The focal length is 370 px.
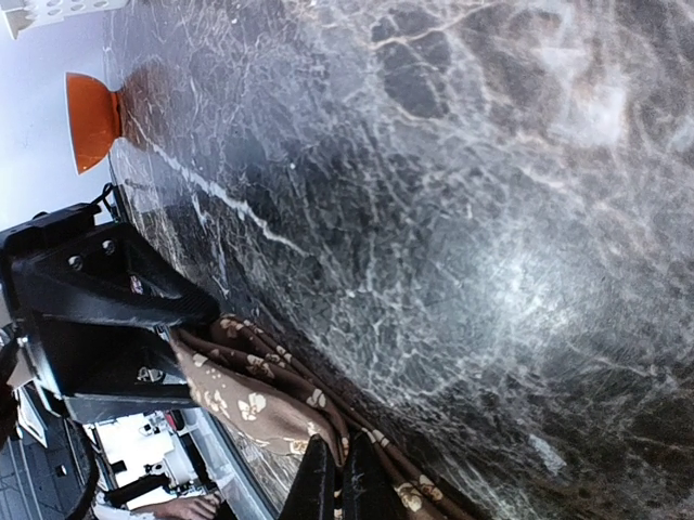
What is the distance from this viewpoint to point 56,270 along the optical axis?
0.116 metres

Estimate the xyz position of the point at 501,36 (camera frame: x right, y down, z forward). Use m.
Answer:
(0.021, -0.029, 0.038)

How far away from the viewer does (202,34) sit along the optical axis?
0.109 m

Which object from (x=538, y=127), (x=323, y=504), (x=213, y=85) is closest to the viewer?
(x=538, y=127)

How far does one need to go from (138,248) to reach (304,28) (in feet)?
0.426

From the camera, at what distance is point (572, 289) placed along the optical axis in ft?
0.136

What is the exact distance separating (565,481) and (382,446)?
0.049 m

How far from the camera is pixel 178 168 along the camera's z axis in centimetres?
17.1

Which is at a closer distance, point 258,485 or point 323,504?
point 323,504

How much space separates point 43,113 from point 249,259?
0.576 m

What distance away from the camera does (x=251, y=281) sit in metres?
0.128

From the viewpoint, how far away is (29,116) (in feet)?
1.353

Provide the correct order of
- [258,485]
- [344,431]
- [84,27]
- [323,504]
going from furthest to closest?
1. [84,27]
2. [258,485]
3. [344,431]
4. [323,504]

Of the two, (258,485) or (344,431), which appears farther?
(258,485)

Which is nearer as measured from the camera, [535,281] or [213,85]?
[535,281]

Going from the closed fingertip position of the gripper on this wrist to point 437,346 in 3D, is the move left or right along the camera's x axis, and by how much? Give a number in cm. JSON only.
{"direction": "right", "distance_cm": 1.8}

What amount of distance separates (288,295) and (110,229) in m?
0.109

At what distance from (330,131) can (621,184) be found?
5.4 cm

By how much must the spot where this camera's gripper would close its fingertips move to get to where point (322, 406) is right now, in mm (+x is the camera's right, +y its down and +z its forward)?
(-4, -12, 2)

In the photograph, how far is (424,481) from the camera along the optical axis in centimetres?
7.5

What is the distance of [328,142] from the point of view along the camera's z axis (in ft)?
0.238

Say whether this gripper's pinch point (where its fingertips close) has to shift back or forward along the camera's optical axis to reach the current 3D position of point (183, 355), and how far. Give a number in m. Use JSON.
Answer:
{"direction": "forward", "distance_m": 0.021}

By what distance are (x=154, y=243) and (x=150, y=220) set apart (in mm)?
21

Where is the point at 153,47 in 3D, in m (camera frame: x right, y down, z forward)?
(-0.102, -0.119, 0.166)

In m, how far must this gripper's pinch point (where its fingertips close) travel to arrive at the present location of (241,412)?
0.031

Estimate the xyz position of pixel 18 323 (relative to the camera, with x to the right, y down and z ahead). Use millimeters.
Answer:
(-141, 28, 121)

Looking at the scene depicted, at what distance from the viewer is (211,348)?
11.6 cm
